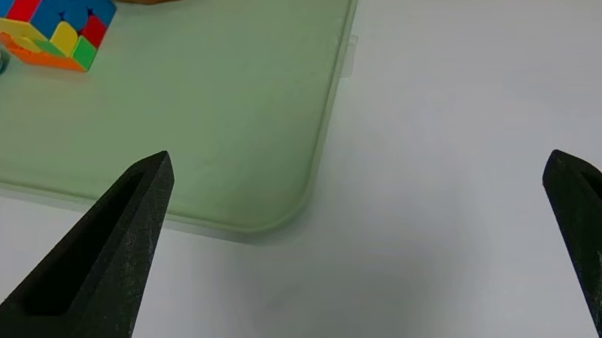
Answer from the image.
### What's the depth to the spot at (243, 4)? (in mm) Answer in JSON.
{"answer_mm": 330}

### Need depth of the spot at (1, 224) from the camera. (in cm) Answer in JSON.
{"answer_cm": 30.8}

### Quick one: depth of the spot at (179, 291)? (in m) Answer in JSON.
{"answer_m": 0.267}

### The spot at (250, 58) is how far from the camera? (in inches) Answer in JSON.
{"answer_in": 12.3}

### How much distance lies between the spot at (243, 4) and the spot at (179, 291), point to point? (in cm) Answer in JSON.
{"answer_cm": 18.9}

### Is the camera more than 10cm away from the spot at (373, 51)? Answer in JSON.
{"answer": true}

